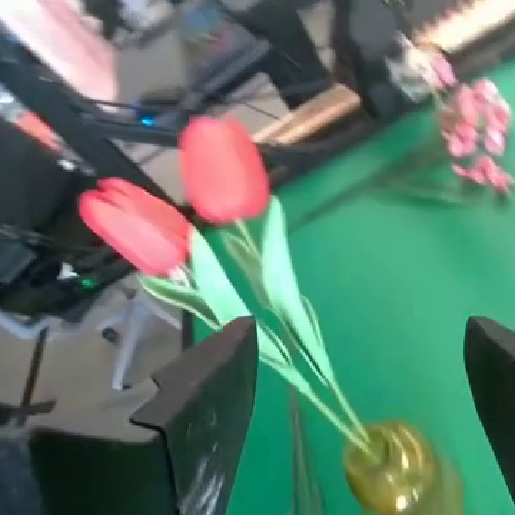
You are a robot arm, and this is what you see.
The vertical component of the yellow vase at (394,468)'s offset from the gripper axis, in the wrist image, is 167 millimeters down.
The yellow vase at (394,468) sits 287 millimeters from the camera.
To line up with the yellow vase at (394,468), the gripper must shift right.
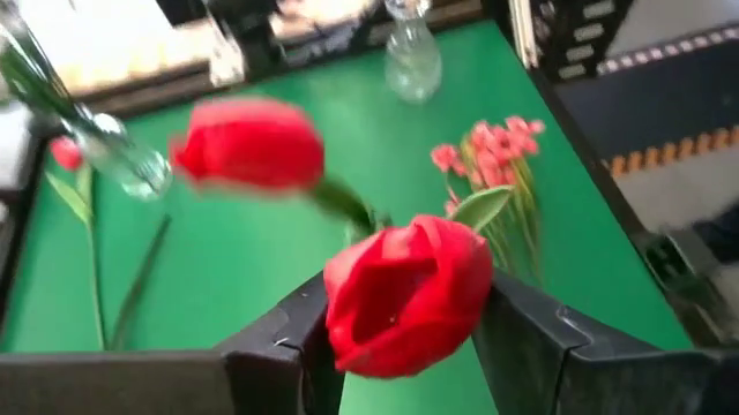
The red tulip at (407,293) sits 70 millimeters from the camera.
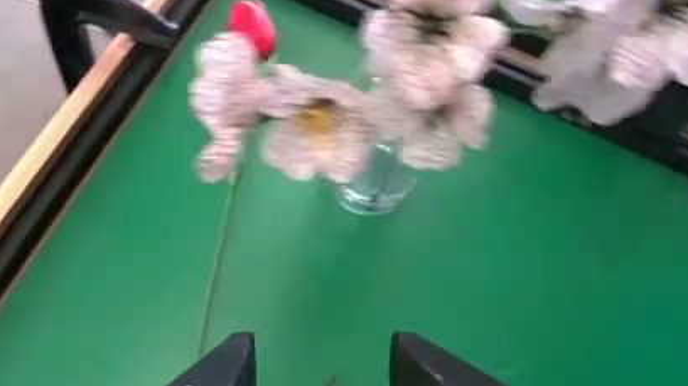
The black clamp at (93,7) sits 384 millimeters from the camera.
